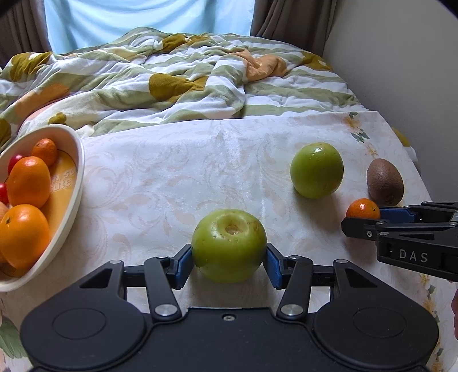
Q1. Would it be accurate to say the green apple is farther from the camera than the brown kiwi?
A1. No.

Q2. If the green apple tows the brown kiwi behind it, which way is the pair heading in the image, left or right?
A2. Left.

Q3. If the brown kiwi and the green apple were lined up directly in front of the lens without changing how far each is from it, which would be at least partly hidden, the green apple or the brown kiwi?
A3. The brown kiwi.

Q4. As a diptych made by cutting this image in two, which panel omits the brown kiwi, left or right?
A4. Left.

